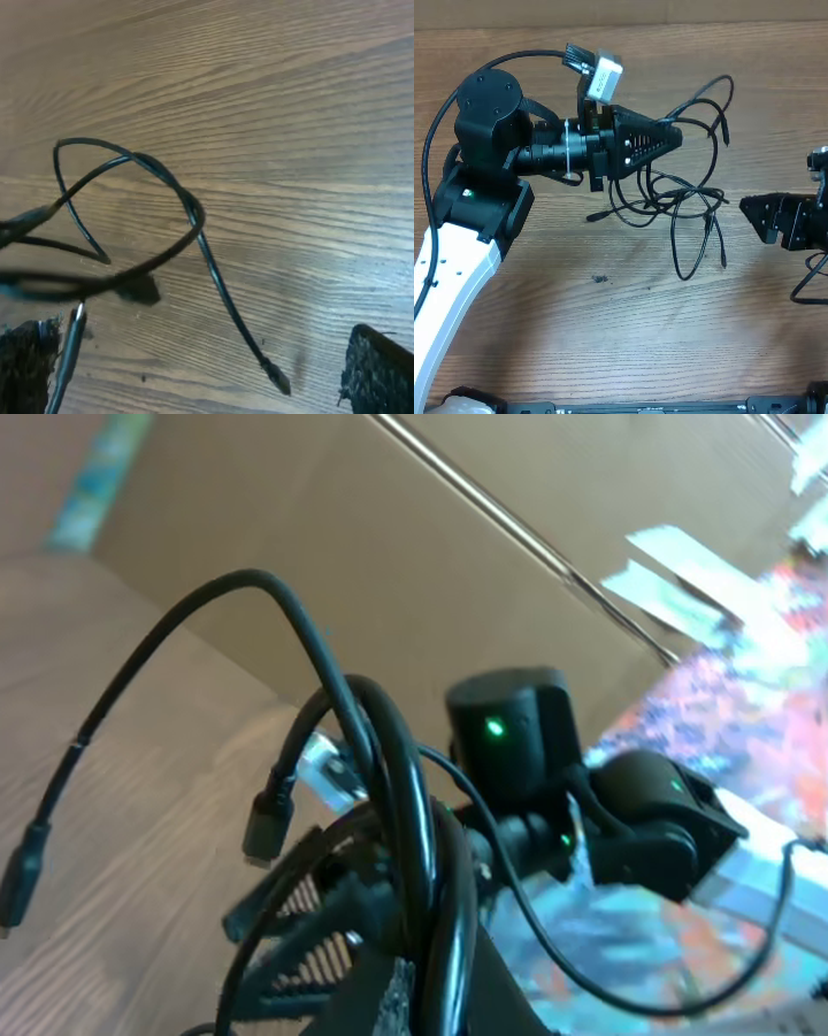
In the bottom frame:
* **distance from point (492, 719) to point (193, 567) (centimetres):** 71.6
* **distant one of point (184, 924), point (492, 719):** point (184, 924)
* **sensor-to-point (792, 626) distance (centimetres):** 78.7
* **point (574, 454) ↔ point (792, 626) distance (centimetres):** 40.3
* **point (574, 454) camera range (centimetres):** 73.6
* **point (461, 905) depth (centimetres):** 8.0
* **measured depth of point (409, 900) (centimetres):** 8.1
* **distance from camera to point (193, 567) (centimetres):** 86.6
